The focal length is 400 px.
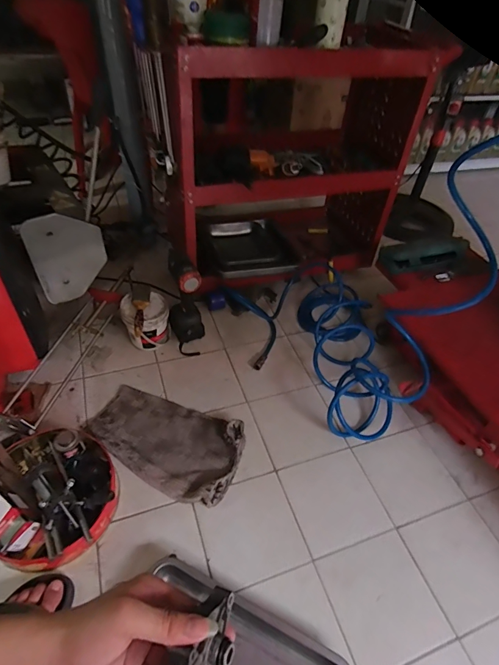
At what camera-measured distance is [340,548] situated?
0.811m

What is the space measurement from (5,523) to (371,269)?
4.096ft

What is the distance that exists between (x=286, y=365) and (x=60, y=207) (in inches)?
28.63

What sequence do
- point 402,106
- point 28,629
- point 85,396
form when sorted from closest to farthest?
point 28,629, point 85,396, point 402,106

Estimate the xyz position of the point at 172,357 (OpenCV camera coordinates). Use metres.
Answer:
(-0.220, 0.072, 1.133)

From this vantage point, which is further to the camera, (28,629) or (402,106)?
(402,106)

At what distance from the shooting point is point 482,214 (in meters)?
1.806

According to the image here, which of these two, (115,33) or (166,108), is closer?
(166,108)

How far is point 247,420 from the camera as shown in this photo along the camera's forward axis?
39.36 inches

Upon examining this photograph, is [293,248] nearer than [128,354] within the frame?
No

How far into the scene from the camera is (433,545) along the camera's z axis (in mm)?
819

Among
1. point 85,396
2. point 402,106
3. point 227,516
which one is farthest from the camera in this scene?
point 402,106

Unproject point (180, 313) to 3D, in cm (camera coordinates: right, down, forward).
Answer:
(-19.8, -5.5, 113.5)

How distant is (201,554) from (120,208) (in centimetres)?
140.2

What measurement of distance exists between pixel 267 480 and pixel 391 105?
1.122 metres

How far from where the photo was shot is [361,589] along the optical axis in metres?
0.762

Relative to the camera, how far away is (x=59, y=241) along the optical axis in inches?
35.31

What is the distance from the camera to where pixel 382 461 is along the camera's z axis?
3.098 ft

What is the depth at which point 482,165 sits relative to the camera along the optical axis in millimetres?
2219

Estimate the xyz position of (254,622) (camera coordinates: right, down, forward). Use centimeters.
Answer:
(0.9, 52.1, 71.5)

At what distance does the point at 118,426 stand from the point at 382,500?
2.072ft

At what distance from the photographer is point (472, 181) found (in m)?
2.078

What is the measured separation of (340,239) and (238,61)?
788mm
